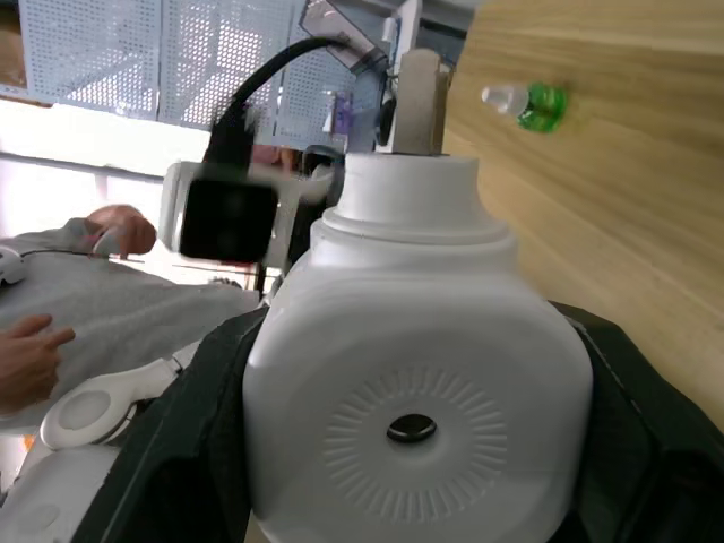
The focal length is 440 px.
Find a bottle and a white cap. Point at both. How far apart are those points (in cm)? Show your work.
Bottle: pixel (536, 104), depth ≈ 41.8 cm
White cap: pixel (509, 98), depth ≈ 40.9 cm
Offset in the image plane ≈ 2.9 cm
Depth offset = 41.8 - 40.9 = 0.9 cm
Total distance = sqrt(offset in the image plane^2 + depth offset^2) = sqrt(2.9^2 + 0.9^2) = 3.0 cm
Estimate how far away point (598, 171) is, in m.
0.367
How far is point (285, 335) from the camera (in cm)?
6.5
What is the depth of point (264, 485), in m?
0.072
